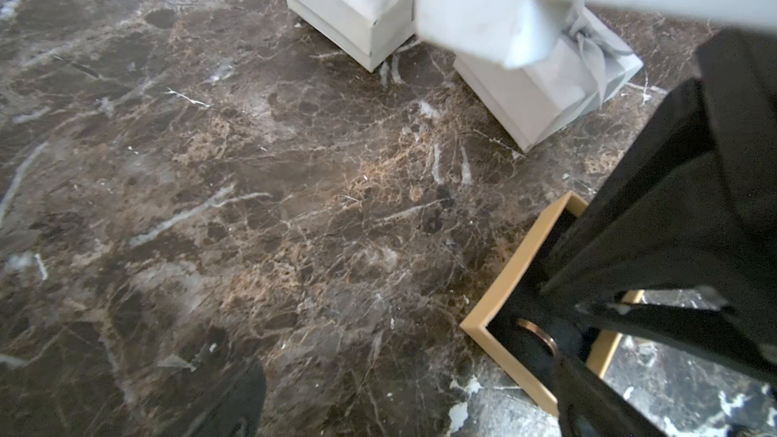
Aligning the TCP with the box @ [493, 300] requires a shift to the right.
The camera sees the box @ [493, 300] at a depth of twelve centimetres.
